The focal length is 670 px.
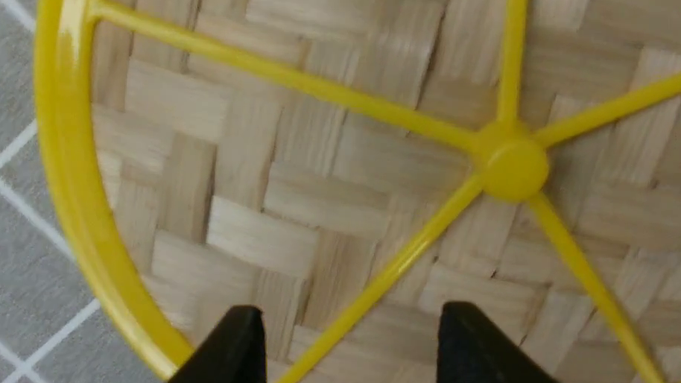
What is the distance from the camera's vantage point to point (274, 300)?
165 millimetres

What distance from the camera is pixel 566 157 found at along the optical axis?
0.493 feet

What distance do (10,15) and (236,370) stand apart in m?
0.116

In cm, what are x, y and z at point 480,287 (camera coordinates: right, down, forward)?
(3.4, 2.3, 16.5)

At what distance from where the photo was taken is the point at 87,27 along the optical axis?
139 mm

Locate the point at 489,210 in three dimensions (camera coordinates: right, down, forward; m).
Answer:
(0.034, 0.004, 0.157)

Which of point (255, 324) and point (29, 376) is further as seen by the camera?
point (29, 376)

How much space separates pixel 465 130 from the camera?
148 mm

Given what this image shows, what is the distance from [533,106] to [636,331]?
0.214 ft

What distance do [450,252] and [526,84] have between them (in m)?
0.043

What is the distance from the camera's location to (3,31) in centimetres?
15.9

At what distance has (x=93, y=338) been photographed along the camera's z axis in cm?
19.4

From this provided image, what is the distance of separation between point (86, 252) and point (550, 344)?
0.382 feet

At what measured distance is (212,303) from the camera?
0.165 m

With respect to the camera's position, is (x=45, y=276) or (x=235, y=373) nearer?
(x=235, y=373)

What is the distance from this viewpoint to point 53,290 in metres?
0.187

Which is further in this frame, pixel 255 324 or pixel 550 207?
pixel 550 207

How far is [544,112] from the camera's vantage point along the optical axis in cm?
14.6

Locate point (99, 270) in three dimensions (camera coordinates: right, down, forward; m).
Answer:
(-0.058, 0.019, 0.161)
